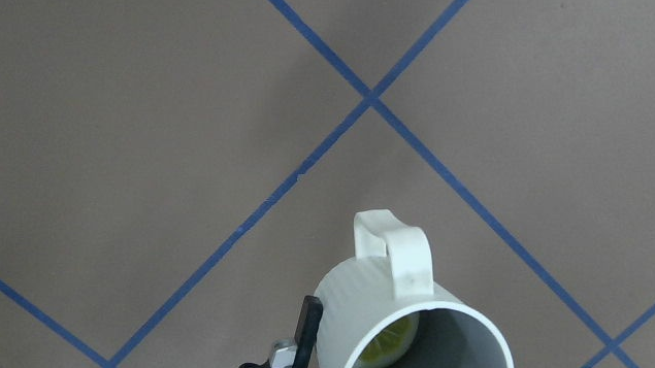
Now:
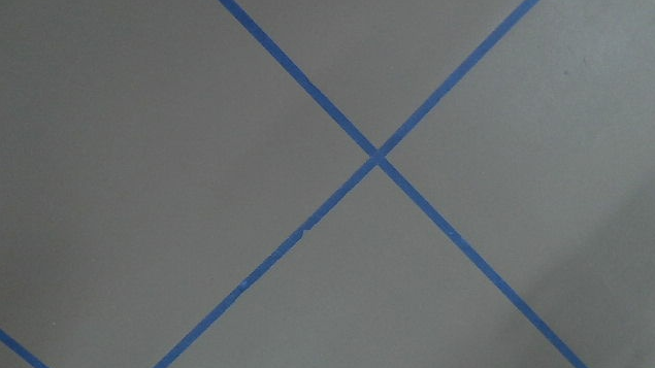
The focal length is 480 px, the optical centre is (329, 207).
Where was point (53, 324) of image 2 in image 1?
[51, 274]
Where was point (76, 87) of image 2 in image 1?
[61, 31]
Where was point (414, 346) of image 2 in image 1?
hidden
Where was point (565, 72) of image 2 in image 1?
[561, 6]
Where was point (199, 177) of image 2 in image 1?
[191, 123]
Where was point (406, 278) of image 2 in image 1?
[402, 221]
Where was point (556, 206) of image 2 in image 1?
[551, 145]
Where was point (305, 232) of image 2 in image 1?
[300, 177]
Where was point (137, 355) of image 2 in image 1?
[136, 302]
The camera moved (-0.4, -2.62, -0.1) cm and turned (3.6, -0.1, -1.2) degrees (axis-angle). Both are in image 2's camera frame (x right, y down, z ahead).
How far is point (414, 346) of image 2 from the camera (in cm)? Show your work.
Same point in image 1: hidden, so can't triangulate
Estimated depth ≈ 50.8 cm
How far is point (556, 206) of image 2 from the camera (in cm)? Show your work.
Same point in image 1: (551, 145)
Lens distortion: small
With the camera's turn undone = (551, 145) rotated by (-3.6, 0.1, 1.2) degrees = (552, 180)
Disparity in y = 180 − 206 = -26 px
Pixels from centre = 180 − 207 = -27 px
Depth = (focal length × move down − pixels from centre × move ahead) ÷ disparity = (480 × (-2.62) − (-27) × (-0.1)) ÷ (-26) = (-1257.6 − 2.7) ÷ (-26) = -1260.3 ÷ (-26) = 48.5 cm
